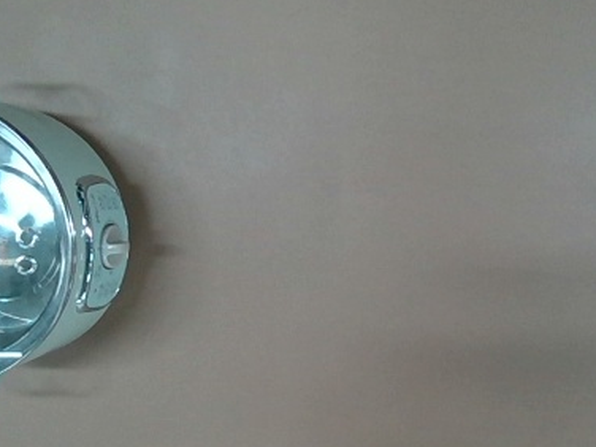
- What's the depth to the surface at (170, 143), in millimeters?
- about 641 mm
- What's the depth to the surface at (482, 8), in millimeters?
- about 605 mm
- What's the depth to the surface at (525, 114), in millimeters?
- about 606 mm
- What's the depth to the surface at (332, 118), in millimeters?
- about 624 mm
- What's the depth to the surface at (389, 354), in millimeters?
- about 632 mm
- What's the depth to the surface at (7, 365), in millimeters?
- about 534 mm
